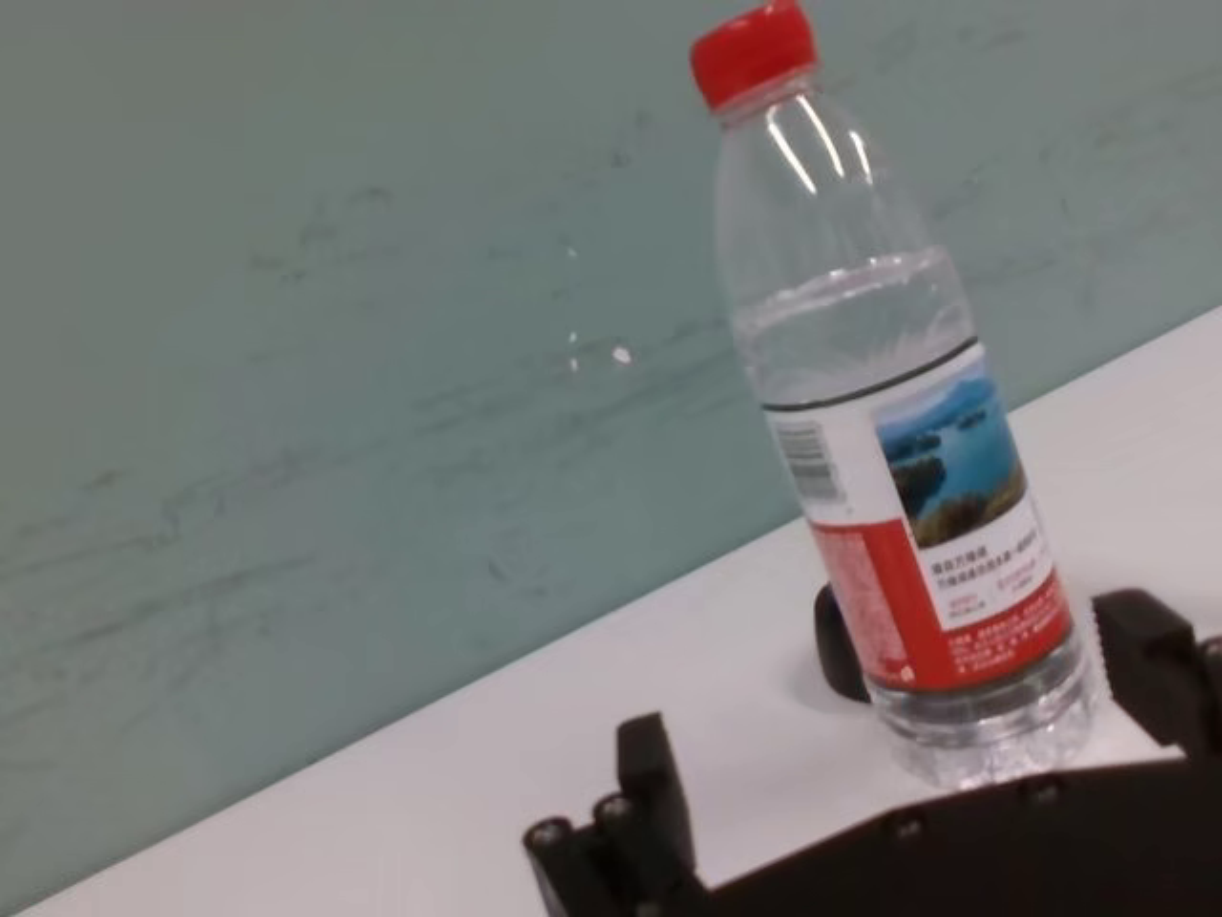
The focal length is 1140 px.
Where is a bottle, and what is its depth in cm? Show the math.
Location: (850, 319)
Opposite edges: (774, 435), (984, 358)
Span in pixels = √((984 − 774)² + (435 − 358)²) = 224 px
True span ≈ 6.0 cm
Depth = focal length × true span ÷ span in pixels = 1140 × 6.0 ÷ 224 = 30.5 cm
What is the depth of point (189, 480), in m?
0.531
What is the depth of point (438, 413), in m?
0.570
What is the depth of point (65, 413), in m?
0.510
